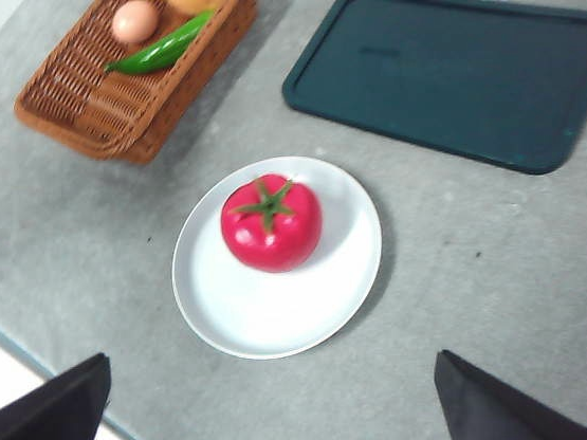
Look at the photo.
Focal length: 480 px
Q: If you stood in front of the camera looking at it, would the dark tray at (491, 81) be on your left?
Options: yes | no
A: yes
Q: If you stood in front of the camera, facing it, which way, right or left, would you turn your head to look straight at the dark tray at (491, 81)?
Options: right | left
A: left
